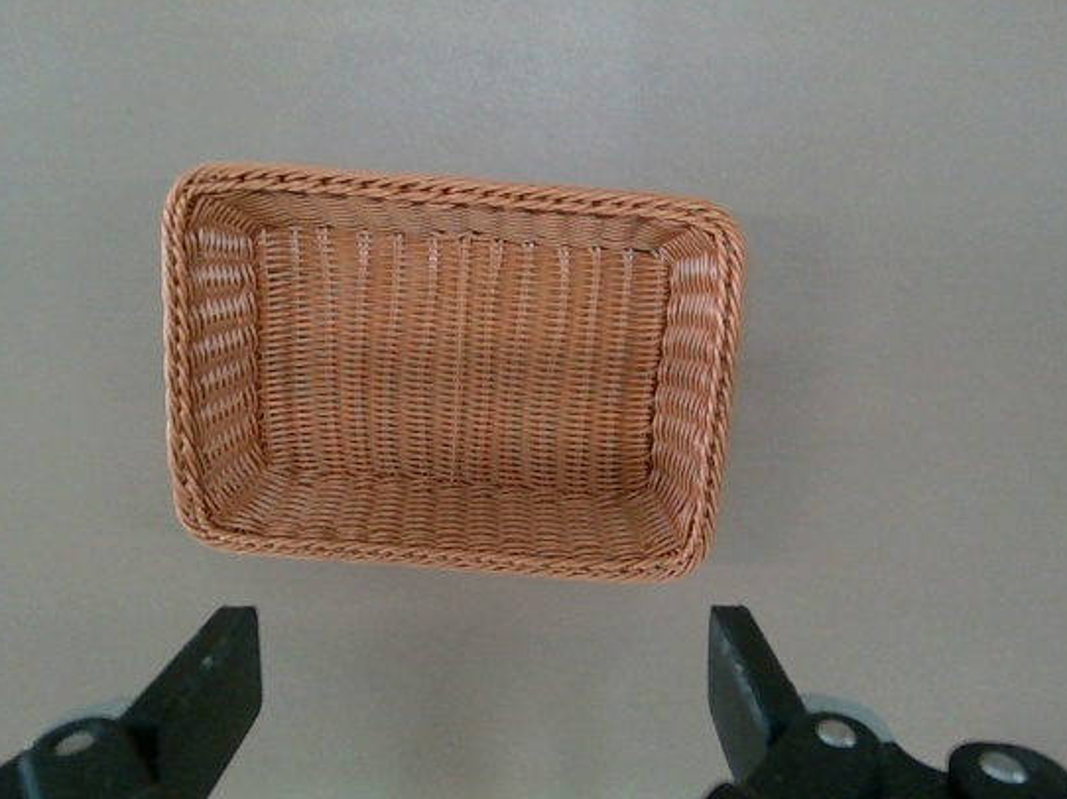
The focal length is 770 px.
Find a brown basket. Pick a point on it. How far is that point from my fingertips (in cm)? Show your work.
Where the fingertips would meet: pixel (485, 623), depth ≈ 16.4 cm
Brown basket: pixel (463, 374), depth ≈ 51.7 cm
Forward = object depth - fingertip depth = 51.7 - 16.4 = 35.3 cm
Right of the fingertips ≈ -3.7 cm
Down from the fingertips ≈ -3.5 cm
Straight-line distance = √(forward² + right² + down²) = √(35.3² + (-3.7)² + (-3.5)²) = 35.7 cm
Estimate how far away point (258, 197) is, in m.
0.453
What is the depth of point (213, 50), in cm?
48.1
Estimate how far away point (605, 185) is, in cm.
49.8
